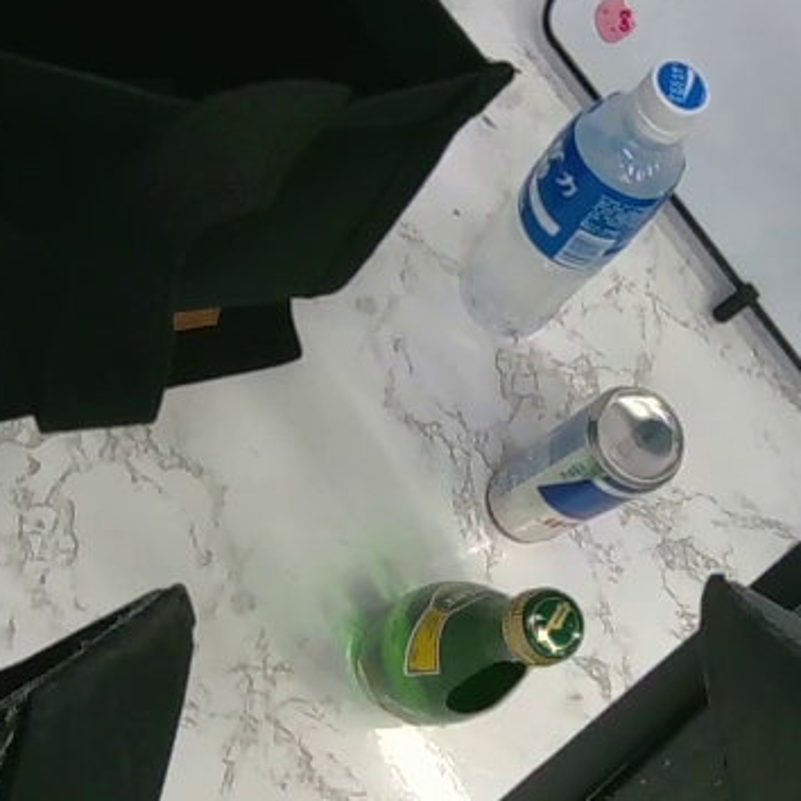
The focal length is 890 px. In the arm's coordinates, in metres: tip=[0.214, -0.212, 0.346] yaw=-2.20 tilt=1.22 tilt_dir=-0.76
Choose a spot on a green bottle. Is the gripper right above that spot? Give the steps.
Green bottle: at (451, 652)
Going straight down, the gripper lands at: (233, 728)
Error right in the image ≈ 0.074 m
Error up in the image ≈ 0.026 m
Image right, in the arm's axes = (cos(yaw), sin(yaw)) = (cos(-2.20), sin(-2.20)) = (-0.589, -0.808)
Image up, in the arm's axes = (-sin(yaw), cos(yaw)) = (0.808, -0.589)
Move = error right × image right + error up × image up = 0.074 × (-0.589, -0.808) + 0.026 × (0.808, -0.589) = (-0.023, -0.075) m
New position = tip + move = (0.214, -0.212) + (-0.023, -0.075) = (0.191, -0.287) m
Distance to move = √((-0.023)² + (-0.075)²) = 0.078 m
Lined up (within 0.02 m)? 0.078 ≥ 0.02, so no
